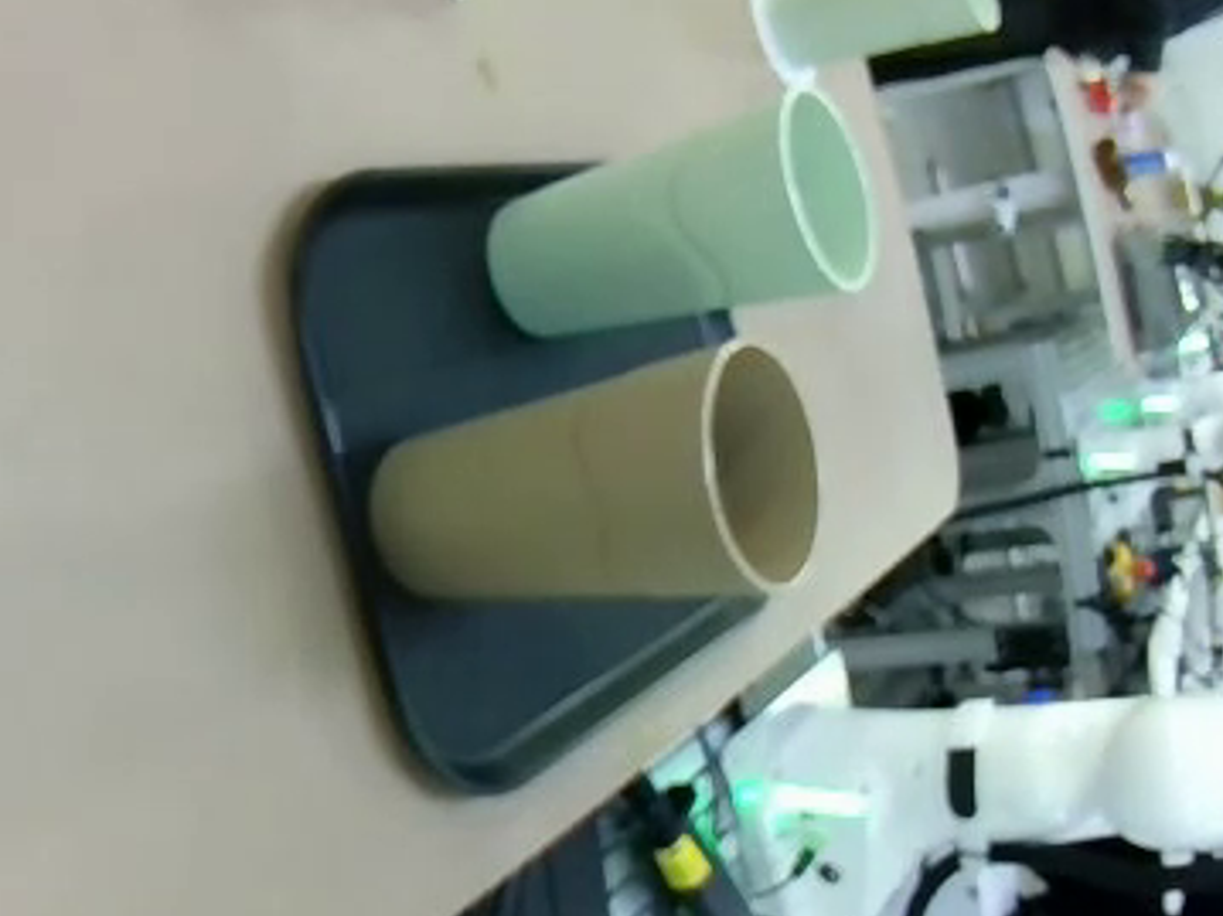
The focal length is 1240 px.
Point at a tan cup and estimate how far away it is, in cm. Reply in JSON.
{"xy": [662, 481], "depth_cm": 38.5}
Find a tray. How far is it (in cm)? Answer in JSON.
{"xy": [407, 338], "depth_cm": 51.5}
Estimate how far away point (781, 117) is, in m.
0.448
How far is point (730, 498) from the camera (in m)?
0.454
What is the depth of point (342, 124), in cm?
50.0
